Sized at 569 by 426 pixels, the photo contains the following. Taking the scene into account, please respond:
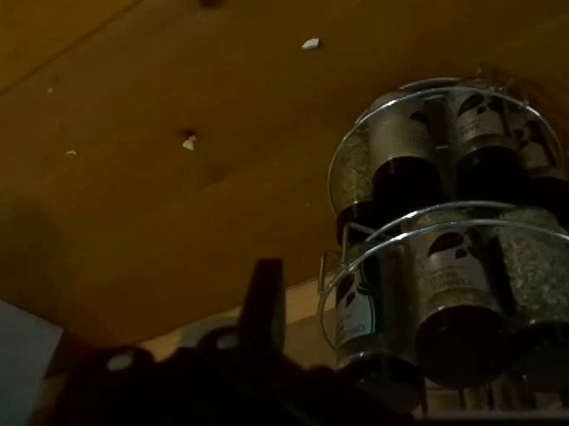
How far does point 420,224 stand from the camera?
311 mm

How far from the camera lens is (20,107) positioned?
1.624 feet

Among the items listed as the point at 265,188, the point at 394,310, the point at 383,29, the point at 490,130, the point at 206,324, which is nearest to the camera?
the point at 394,310

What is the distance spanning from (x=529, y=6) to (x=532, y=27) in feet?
0.052

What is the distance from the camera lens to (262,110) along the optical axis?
473mm

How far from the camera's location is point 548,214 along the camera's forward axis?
306 millimetres

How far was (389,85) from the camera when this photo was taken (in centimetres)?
44.3

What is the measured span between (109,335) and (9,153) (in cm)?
27.0

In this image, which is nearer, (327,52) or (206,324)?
(327,52)

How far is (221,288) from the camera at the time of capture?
2.097 ft

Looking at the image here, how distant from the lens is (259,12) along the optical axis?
0.415m

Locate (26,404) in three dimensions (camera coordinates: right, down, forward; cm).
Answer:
(-26.1, 19.5, 64.6)

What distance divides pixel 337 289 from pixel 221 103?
208 mm

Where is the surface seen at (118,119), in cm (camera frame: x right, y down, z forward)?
(-13.2, -7.5, 49.4)

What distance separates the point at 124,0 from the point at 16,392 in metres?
0.430

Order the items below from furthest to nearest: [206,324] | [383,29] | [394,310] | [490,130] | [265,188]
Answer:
[206,324] > [265,188] > [383,29] > [490,130] > [394,310]

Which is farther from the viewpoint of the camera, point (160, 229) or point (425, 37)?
point (160, 229)

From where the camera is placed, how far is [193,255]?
60.5 cm

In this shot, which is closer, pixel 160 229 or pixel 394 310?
pixel 394 310

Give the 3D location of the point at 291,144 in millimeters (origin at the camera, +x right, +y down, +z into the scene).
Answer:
(6, -56, 493)

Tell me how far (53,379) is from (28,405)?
0.143 m

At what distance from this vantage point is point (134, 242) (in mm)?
598

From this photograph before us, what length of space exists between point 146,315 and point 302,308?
19.1 centimetres
